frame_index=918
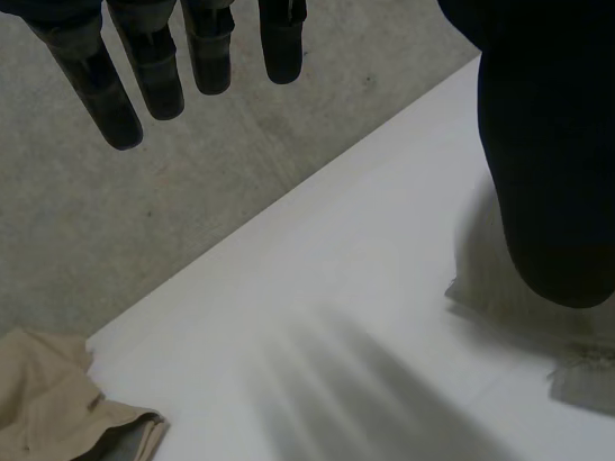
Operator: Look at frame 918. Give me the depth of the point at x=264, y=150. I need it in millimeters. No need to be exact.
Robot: 715 mm.
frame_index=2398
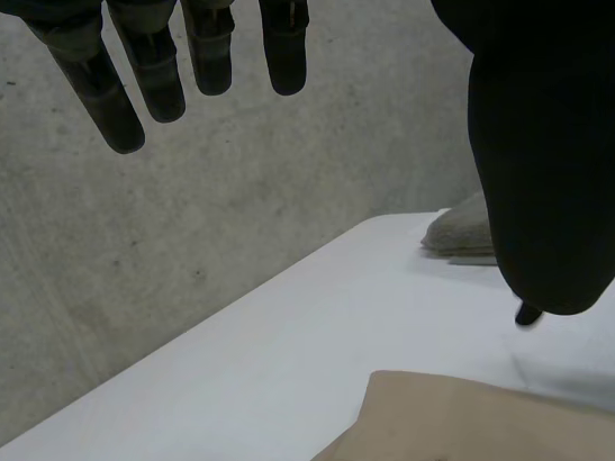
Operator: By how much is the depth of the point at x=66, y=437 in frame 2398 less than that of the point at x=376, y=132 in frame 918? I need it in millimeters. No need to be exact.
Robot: 243 mm.
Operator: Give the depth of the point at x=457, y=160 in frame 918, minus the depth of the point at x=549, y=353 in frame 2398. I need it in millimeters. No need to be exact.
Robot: 87 mm.
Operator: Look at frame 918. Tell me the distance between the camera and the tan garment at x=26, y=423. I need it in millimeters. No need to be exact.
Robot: 388 mm.
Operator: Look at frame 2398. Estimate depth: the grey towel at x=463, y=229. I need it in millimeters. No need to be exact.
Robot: 607 mm.
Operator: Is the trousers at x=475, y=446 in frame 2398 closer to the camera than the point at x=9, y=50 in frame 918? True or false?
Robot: True.
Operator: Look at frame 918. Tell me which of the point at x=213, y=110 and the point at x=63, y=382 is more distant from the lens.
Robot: The point at x=213, y=110.
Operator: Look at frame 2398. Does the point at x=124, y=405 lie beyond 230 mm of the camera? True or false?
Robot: True.
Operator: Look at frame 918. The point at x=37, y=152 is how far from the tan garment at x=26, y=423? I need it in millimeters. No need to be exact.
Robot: 375 mm.
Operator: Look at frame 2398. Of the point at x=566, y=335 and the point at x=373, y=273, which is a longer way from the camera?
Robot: The point at x=373, y=273.
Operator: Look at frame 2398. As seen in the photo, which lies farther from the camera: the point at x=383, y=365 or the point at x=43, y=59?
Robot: The point at x=43, y=59.
